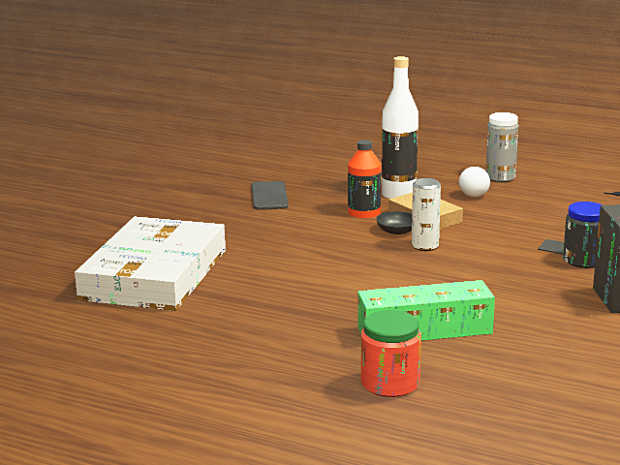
The depth of the phone at (269, 195) is 2.48 metres.
Of the box at (151, 263) and the ball at (474, 182), the one sitting further away is the ball.
In this image, the depth of the can at (425, 214) is roughly 2.18 metres.
From the viewpoint of this photo, the spot at pixel (441, 224) is 2.31 metres away.
Measured point to point, the can at (425, 214) and the box at (151, 263) are 0.53 metres apart.
The vector from the phone at (269, 195) to the ball at (474, 182) has a length of 0.44 metres.
From the look of it, the spot at pixel (168, 434) is 1.63 metres from the camera.
From the viewpoint of this photo, the spot at pixel (273, 201) is 2.45 metres away.
